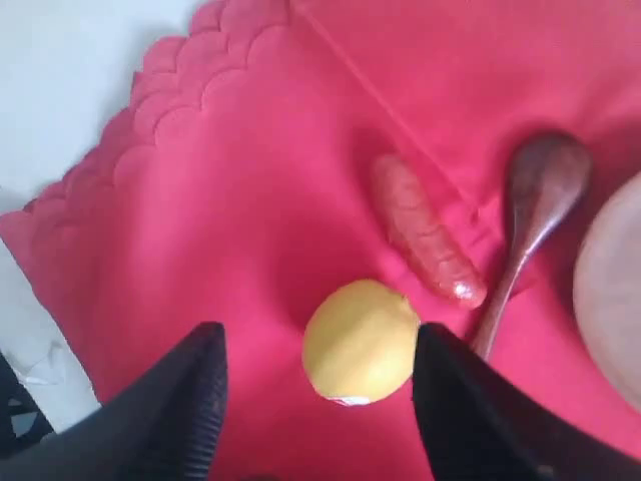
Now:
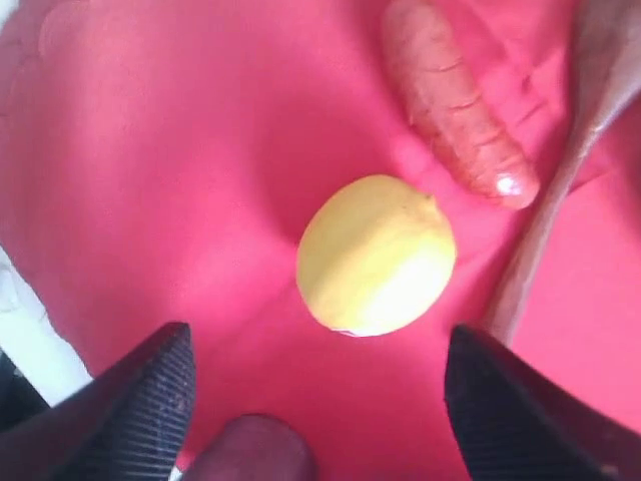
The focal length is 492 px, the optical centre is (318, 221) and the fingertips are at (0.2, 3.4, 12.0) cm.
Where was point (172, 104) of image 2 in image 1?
[211, 220]
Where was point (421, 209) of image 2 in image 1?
[396, 307]
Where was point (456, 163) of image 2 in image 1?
[423, 273]
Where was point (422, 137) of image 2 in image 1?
[399, 252]
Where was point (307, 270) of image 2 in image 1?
[311, 349]
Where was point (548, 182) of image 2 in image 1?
[493, 290]
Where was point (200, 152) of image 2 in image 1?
[229, 257]
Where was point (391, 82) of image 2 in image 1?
[376, 213]
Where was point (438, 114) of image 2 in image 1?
[409, 238]
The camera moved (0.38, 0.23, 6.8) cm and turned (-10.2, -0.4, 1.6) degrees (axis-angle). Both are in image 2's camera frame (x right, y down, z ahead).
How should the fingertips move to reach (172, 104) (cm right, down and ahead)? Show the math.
Match in image 1: (211, 220)
Lens distortion: small
Corrected for the turn = (211, 220) rotated by (10.2, 0.4, -1.6) degrees = (212, 135)
Parallax in x = 212 − 172 = 40 px
Pixels from centre = 212 − 318 = -106 px
Depth = (focal length × move right − pixels from centre × move ahead) / parallax = (492 × 0.38 − (-106) × 6.8) / 40 = (186.96 − (-720.8)) / 40 = 907.76 / 40 = 22.7 cm
Right of the camera = (x − centre x) × depth / focal length = (172 − 318) × 22.7 / 492 = -6.7 cm
Down from the camera = (y − centre y) × depth / focal length = (104 − 221) × 22.7 / 492 = -5.4 cm
Offset = (right, down, depth) − fingertips = (-6.7, -5.4, 22.7) − (0.2, 3.4, 12.0) = (-6.9, -8.8, 10.7) cm
Is that point where the fingertips would close? no
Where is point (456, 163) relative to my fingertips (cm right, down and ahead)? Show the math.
Match in image 1: (423, 273)
Lens distortion: small
Corrected for the turn = (423, 273) rotated by (10.2, 0.4, -1.6) degrees = (427, 182)
Parallax in x = 427 − 456 = -29 px
Pixels from centre = 427 − 318 = 109 px
Depth = (focal length × move right − pixels from centre × move ahead) / parallax = (492 × 0.38 − 109 × 6.8) / (-29) = (186.96 − 741.2) / (-29) = -554.24 / (-29) = 19.1 cm
Right of the camera = (x − centre x) × depth / focal length = (456 − 318) × 19.1 / 492 = 5.4 cm
Down from the camera = (y − centre y) × depth / focal length = (163 − 221) × 19.1 / 492 = -2.3 cm
Offset = (right, down, depth) − fingertips = (5.4, -2.3, 19.1) − (0.2, 3.4, 12.0) = (5.2, -5.7, 7.1) cm
Is that point where the fingertips would close? no
